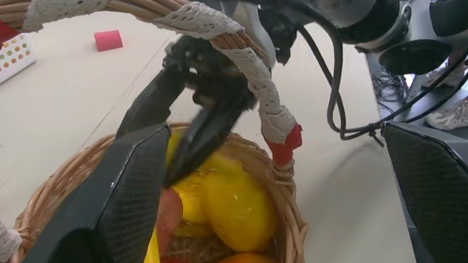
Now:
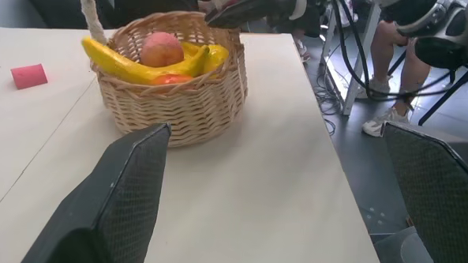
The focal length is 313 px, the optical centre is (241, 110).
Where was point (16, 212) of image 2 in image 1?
hidden
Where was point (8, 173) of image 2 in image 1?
[89, 121]
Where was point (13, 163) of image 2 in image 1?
[93, 113]
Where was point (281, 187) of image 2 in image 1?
[323, 160]
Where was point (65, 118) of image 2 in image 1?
[136, 79]
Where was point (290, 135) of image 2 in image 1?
[339, 113]
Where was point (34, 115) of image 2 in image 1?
[111, 75]
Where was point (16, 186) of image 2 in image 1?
[95, 132]
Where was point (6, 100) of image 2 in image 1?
[89, 60]
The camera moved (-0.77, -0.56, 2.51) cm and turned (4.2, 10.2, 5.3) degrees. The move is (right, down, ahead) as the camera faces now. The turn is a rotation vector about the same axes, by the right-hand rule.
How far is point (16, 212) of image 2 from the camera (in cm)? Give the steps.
Same point in image 1: hidden, so can't triangulate
Depth by eye ≈ 31.1 cm
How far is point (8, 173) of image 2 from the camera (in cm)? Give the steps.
Same point in image 1: (89, 121)
Lens distortion: too large to triangulate
Depth by eye ≈ 35.3 cm
